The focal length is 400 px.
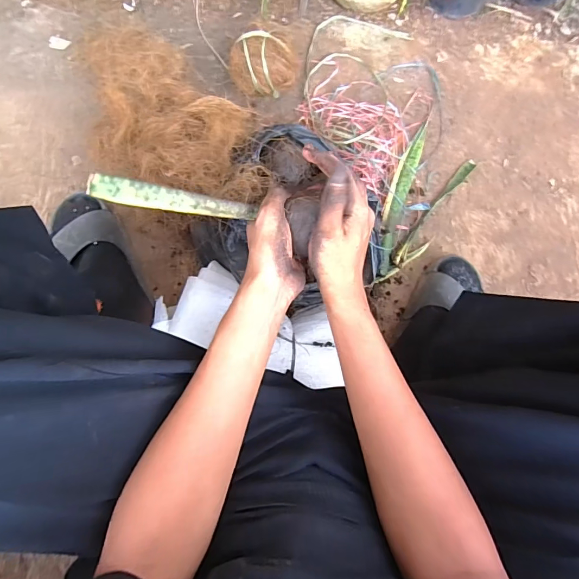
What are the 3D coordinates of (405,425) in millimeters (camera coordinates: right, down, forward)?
(94, 108, 336)

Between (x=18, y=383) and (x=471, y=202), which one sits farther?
(x=471, y=202)

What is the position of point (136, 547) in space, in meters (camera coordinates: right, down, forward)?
(-0.103, 0.171, 0.286)

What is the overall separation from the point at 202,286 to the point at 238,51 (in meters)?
0.40

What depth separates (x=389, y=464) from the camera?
336 mm

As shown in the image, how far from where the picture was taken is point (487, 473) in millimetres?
335

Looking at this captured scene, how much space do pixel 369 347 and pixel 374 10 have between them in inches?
29.00

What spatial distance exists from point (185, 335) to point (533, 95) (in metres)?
0.80

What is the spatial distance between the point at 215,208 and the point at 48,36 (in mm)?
661

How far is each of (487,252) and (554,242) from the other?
127 mm

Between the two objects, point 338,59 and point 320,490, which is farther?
point 338,59

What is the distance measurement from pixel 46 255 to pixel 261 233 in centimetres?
25.0

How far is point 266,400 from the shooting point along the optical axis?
411mm

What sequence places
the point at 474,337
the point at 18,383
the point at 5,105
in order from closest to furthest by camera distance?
the point at 18,383 < the point at 474,337 < the point at 5,105

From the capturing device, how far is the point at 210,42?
0.73 m

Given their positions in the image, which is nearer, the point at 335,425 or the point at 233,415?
the point at 233,415

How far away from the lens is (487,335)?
1.530 ft

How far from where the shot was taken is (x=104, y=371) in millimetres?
282

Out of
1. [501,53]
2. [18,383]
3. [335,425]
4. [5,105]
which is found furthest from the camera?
[501,53]

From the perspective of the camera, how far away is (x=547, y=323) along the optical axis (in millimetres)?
417

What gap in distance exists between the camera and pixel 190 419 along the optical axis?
0.32 m

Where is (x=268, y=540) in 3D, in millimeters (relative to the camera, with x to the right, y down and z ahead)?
(-15, 185, 317)

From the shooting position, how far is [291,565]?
0.952 feet
